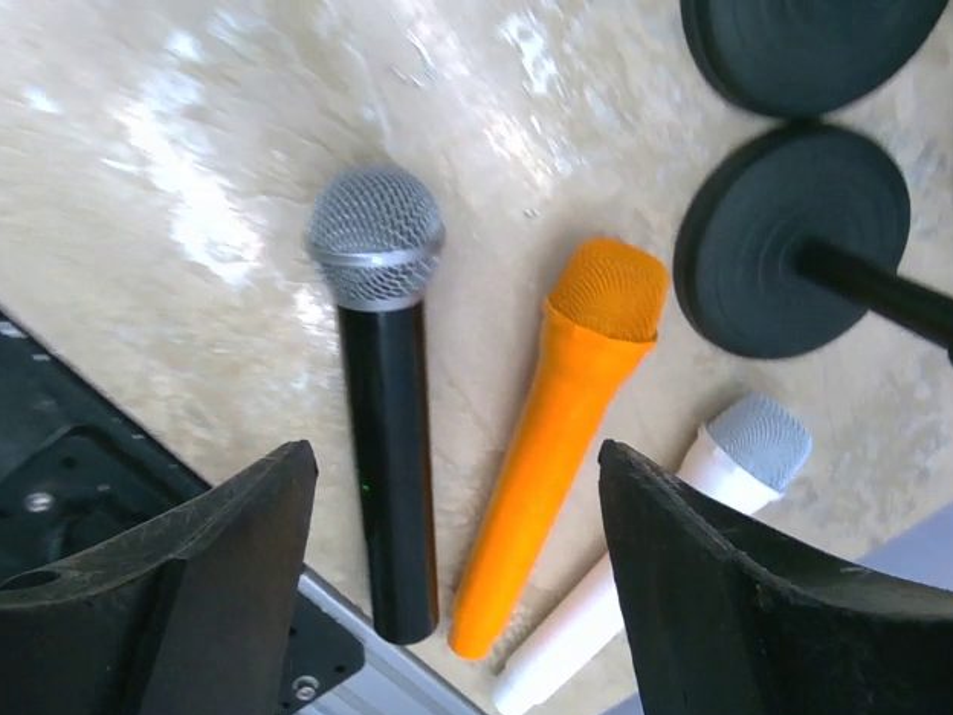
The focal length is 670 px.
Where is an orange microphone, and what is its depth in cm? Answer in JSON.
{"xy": [604, 306], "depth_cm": 26.0}
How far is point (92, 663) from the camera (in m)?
0.062
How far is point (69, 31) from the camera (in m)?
0.224
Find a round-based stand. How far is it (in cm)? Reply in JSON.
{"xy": [793, 57], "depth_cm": 25.7}
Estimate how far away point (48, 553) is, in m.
0.293
